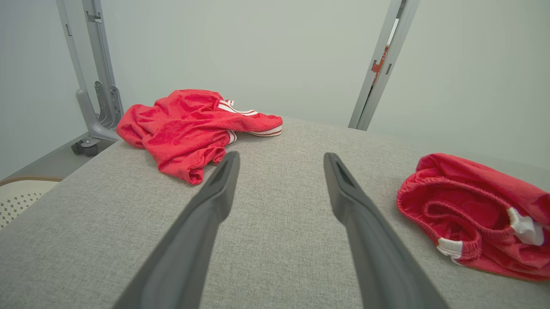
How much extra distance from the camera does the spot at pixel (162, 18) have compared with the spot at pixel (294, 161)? 373 mm
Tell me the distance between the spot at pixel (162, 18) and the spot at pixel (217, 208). 864 mm
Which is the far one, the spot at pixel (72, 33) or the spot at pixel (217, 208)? The spot at pixel (72, 33)
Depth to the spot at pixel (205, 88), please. 811 mm
